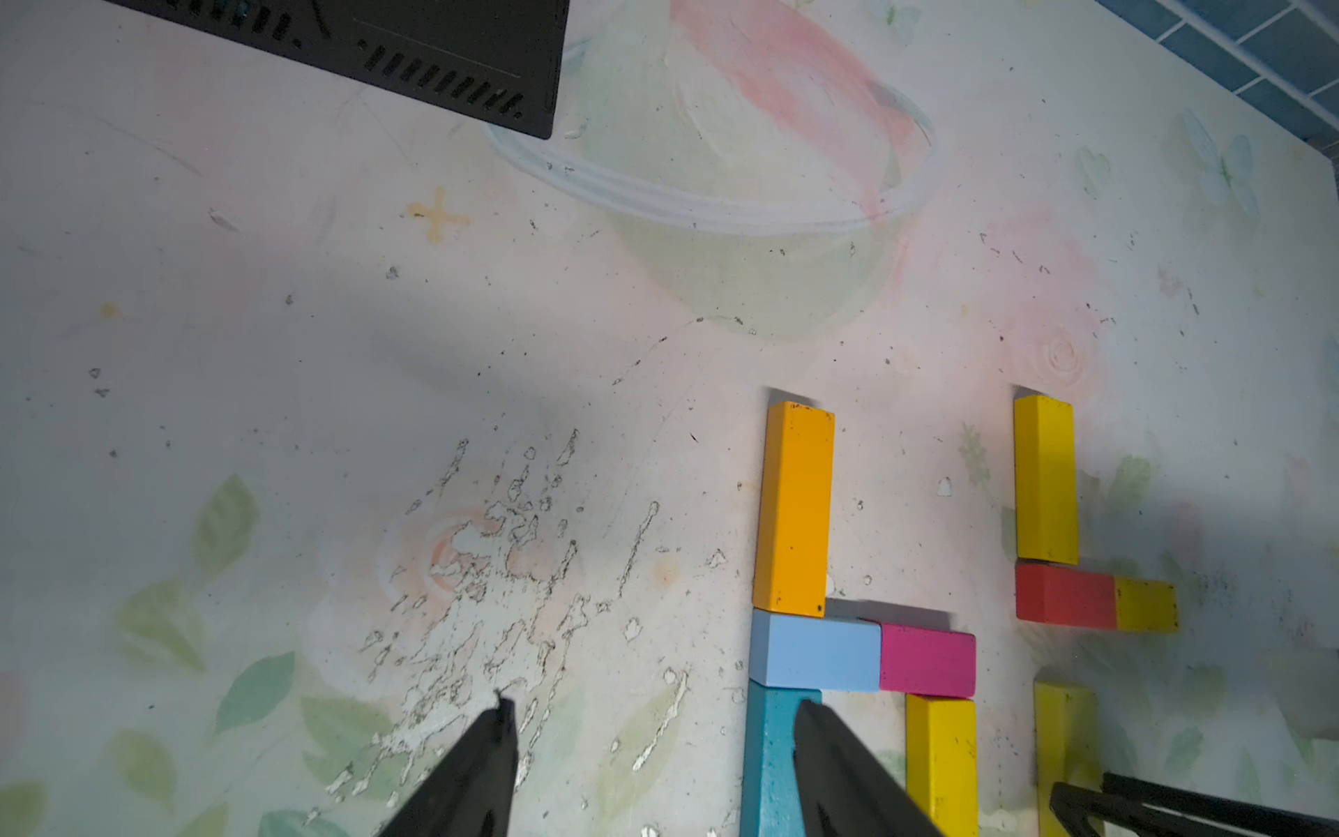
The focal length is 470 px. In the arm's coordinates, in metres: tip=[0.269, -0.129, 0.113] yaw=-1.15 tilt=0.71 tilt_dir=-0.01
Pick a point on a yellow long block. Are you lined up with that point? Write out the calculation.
Yellow long block: at (788, 570)
Where the gripper would land if lowered straight down: (572, 610)
Error right in the picture ≈ 0.092 m
Error up in the picture ≈ 0.014 m
Picture right, in the arm's axes = (cos(yaw), sin(yaw)) = (cos(-1.15), sin(-1.15)) = (0.408, -0.913)
Picture up, in the arm's axes = (-sin(yaw), cos(yaw)) = (0.913, 0.408)
Move = error right · picture right + error up · picture up = 0.092 · (0.408, -0.913) + 0.014 · (0.913, 0.408) = (0.050, -0.078) m
New position = tip + move = (0.269, -0.129) + (0.050, -0.078) = (0.319, -0.207) m
Length of the move = √(0.050² + (-0.078)²) = 0.093 m
Lined up (within 0.02 m)? 0.093 ≥ 0.02, so no
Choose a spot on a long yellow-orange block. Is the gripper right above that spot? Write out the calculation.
Long yellow-orange block: at (1043, 416)
Where the gripper would land if lowered straight down: (572, 610)
Error right in the picture ≈ 0.268 m
Error up in the picture ≈ 0.089 m
Picture right, in the arm's axes = (cos(yaw), sin(yaw)) = (cos(-1.15), sin(-1.15)) = (0.408, -0.913)
Picture up, in the arm's axes = (-sin(yaw), cos(yaw)) = (0.913, 0.408)
Move = error right · picture right + error up · picture up = 0.268 · (0.408, -0.913) + 0.089 · (0.913, 0.408) = (0.191, -0.208) m
New position = tip + move = (0.269, -0.129) + (0.191, -0.208) = (0.460, -0.337) m
Length of the move = √(0.191² + (-0.208)²) = 0.282 m
Lined up (within 0.02 m)? 0.282 ≥ 0.02, so no
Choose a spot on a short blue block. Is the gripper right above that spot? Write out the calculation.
Short blue block: at (806, 652)
Where the gripper would land if lowered straight down: (572, 610)
Error right in the picture ≈ 0.100 m
Error up in the picture ≈ -0.019 m
Picture right, in the arm's axes = (cos(yaw), sin(yaw)) = (cos(-1.15), sin(-1.15)) = (0.408, -0.913)
Picture up, in the arm's axes = (-sin(yaw), cos(yaw)) = (0.913, 0.408)
Move = error right · picture right + error up · picture up = 0.100 · (0.408, -0.913) + (-0.019) · (0.913, 0.408) = (0.023, -0.099) m
New position = tip + move = (0.269, -0.129) + (0.023, -0.099) = (0.292, -0.228) m
Length of the move = √(0.023² + (-0.099)²) = 0.102 m
Lined up (within 0.02 m)? 0.102 ≥ 0.02, so no
